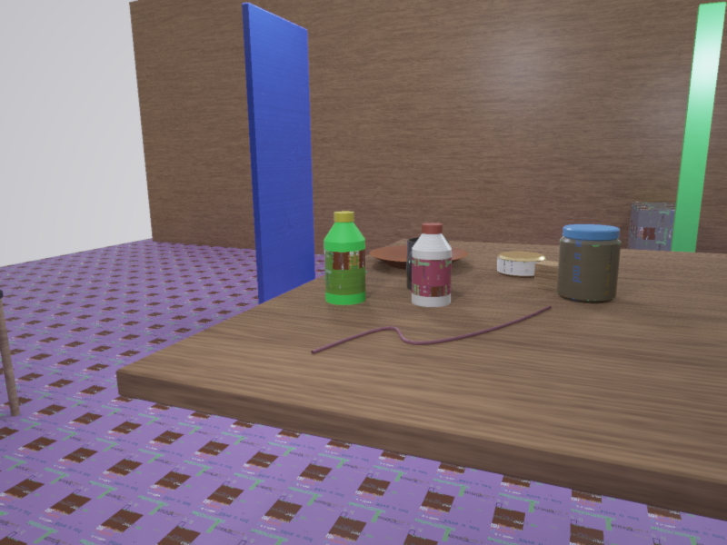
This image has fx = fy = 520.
what is distance of the bottle @ (x=344, y=262) to the camera
A: 1231 mm
B: 763 mm
Answer: B
what is distance of the jar @ (x=588, y=263) to the camera
A: 1135 mm
B: 2584 mm
C: 753 mm
D: 1713 mm
Answer: C
what is distance of the block @ (x=546, y=274) to the camera
A: 2772 mm
B: 1538 mm
C: 854 mm
Answer: C
what is distance of point (x=69, y=479) to the camera
A: 685 mm
B: 1501 mm
Answer: B
what is distance of point (x=572, y=349) to the camera
A: 365 mm
B: 588 mm
Answer: B
